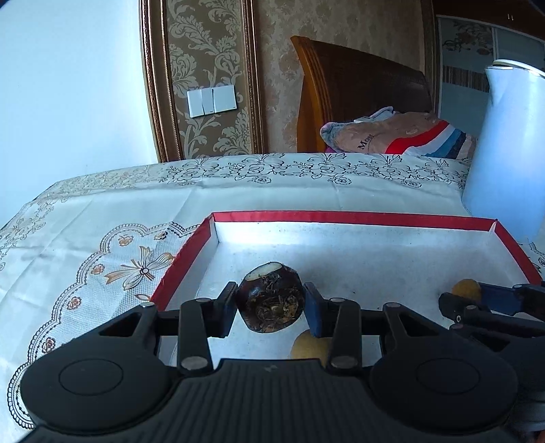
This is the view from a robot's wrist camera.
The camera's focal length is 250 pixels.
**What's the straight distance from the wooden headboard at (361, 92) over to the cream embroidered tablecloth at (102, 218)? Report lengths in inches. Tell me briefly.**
roughly 51.9 inches

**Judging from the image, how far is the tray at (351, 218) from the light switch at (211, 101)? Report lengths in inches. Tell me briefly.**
Just about 28.5 inches.

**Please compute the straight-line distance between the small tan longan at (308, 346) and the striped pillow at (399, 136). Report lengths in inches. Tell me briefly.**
Around 42.0 inches, point to point.

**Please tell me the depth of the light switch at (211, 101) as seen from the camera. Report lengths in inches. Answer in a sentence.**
It's roughly 30.1 inches from the lens.

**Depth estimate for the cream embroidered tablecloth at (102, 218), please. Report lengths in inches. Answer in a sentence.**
Its depth is about 12.7 inches.

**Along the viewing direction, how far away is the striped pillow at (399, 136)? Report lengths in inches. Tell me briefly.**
Roughly 37.1 inches.

